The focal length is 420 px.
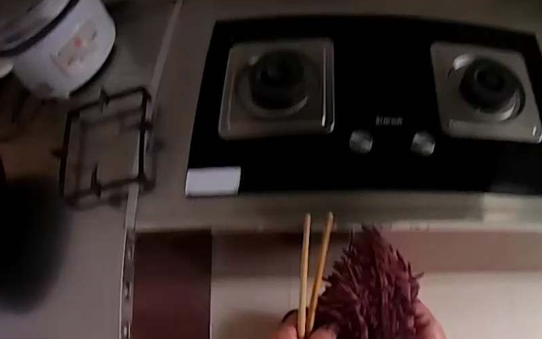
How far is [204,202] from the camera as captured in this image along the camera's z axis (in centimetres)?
73.0

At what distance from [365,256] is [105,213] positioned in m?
0.56

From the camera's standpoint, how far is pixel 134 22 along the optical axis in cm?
98.1

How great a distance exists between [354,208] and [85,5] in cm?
69.7

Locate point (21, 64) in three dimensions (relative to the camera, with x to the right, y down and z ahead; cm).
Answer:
(-53.6, -25.3, 75.9)

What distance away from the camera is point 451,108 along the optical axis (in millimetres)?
733

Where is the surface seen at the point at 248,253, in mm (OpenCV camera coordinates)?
(-73, 261, 1311)

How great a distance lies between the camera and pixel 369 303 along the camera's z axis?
1.331 ft

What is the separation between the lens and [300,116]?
0.76 meters

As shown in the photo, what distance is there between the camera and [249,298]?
4.175 feet

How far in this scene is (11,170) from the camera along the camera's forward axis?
2.565ft

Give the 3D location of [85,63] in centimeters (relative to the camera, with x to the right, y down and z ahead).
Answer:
(-41.1, -24.9, 84.0)

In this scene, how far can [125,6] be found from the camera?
3.351ft

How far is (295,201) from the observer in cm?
70.9
